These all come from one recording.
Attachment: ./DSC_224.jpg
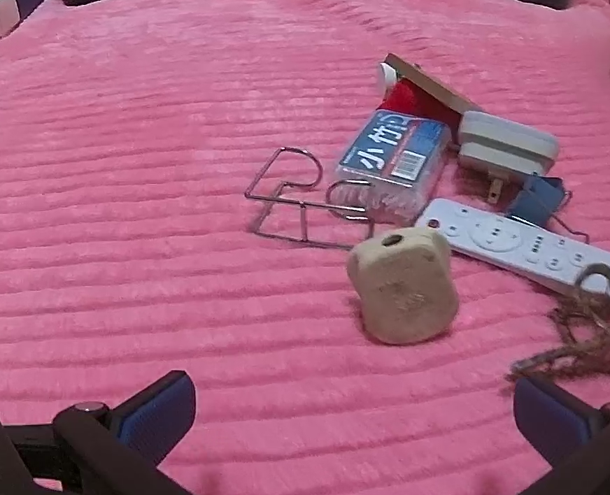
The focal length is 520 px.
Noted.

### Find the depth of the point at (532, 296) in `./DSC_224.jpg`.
Roughly 0.251 meters from the viewpoint.

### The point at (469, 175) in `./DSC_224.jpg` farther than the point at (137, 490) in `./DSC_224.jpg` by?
Around 0.263 meters deeper.

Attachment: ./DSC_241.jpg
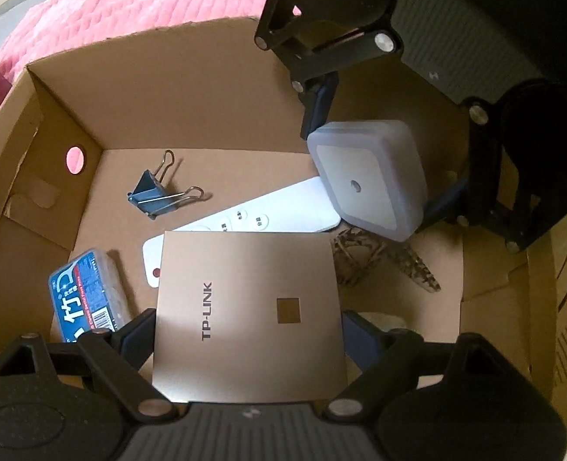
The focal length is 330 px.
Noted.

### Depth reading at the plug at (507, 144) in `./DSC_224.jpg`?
Roughly 0.286 meters.

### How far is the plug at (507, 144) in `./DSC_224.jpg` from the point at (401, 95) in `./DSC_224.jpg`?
~0.098 meters

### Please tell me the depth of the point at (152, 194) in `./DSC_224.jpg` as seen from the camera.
Approximately 0.315 meters.

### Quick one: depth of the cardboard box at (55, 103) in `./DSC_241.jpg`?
Looks like 0.197 meters.

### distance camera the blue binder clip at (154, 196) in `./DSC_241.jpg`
0.219 meters from the camera.

